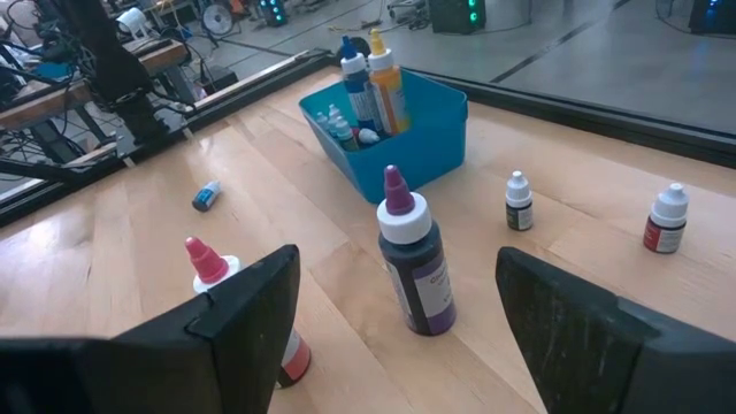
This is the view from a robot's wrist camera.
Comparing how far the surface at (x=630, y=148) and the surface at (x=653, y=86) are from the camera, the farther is the surface at (x=653, y=86).
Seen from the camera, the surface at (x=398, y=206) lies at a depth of 0.188 m.
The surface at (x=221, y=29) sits 4.571 m from the camera.
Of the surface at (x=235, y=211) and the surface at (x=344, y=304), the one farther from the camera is the surface at (x=235, y=211).
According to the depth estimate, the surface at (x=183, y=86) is 1.794 m from the camera.
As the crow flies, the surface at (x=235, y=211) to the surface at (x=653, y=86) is 2.146 m.
